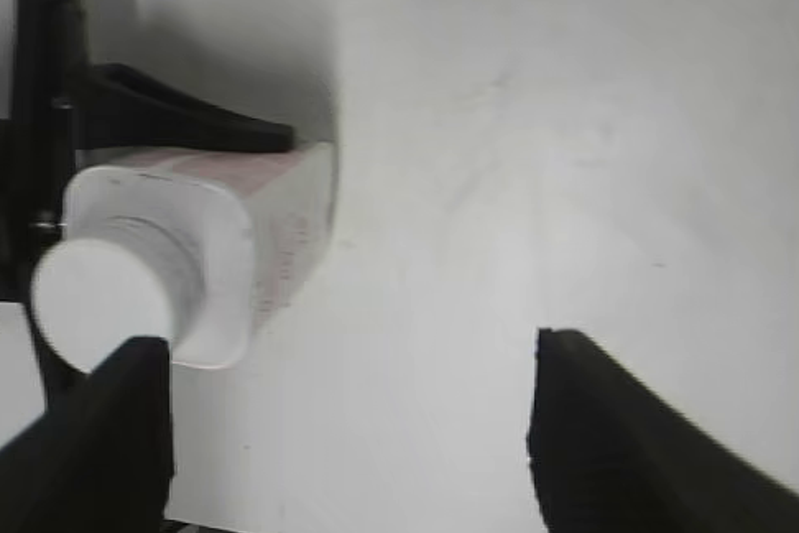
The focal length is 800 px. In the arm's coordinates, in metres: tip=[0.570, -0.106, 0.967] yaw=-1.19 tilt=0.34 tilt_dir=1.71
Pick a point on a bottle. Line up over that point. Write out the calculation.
Bottle: at (186, 245)
Where the gripper would land: (513, 128)
Gap right in the image ≈ -0.075 m
Gap up in the image ≈ -0.015 m
Image right, in the arm's axes = (cos(yaw), sin(yaw)) = (cos(-1.19), sin(-1.19)) = (0.372, -0.928)
Image up, in the arm's axes = (-sin(yaw), cos(yaw)) = (0.928, 0.372)
Move = gap right × image right + gap up × image up = -0.075 × (0.372, -0.928) + (-0.015) × (0.928, 0.372) = (-0.042, 0.064) m
Target = tip + move = (0.570, -0.106) + (-0.042, 0.064) = (0.528, -0.042) m
Length of the move = √((-0.042)² + 0.064²) = 0.077 m
Already lined up (within 0.02 m)? 0.077 ≥ 0.02, so no
